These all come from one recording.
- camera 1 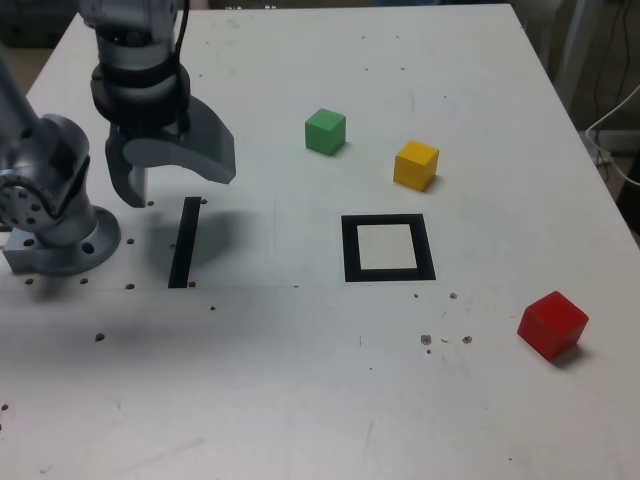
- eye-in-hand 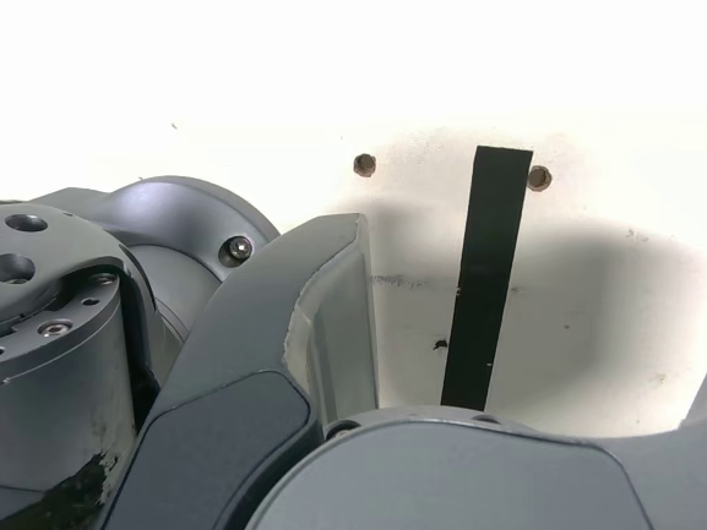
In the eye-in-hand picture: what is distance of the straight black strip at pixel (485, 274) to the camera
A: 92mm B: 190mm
B
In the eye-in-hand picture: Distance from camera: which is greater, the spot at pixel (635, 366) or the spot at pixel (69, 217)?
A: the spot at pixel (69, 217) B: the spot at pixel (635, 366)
B
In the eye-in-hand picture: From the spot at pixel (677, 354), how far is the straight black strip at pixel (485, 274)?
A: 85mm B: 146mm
A
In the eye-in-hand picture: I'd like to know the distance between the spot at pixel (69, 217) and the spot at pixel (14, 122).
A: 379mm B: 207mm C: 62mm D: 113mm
D
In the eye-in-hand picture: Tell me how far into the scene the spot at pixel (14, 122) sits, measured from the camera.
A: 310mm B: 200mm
B
